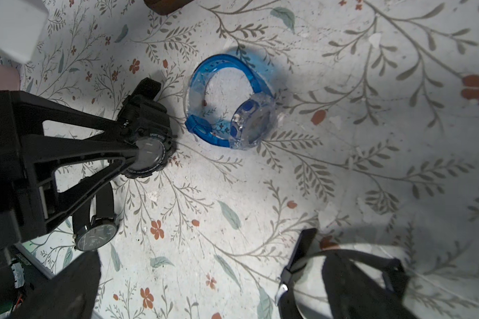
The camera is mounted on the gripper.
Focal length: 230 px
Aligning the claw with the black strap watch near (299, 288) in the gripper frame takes 5.7 cm to the right and 7.2 cm down.
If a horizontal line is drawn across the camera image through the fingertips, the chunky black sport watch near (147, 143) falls above it.
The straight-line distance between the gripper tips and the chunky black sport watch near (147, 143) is 12.6 cm.
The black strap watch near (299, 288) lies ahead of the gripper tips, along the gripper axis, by 3.5 cm.
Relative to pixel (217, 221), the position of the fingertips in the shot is lower.
